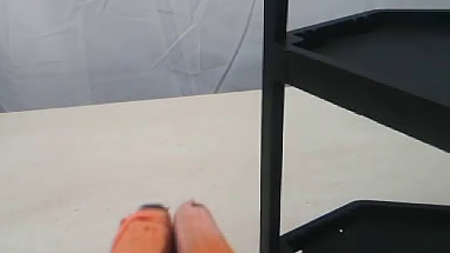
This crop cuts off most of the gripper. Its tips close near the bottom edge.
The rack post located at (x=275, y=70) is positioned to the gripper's right.
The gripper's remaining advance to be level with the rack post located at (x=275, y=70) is 228 millimetres.
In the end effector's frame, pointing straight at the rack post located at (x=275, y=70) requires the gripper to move down.
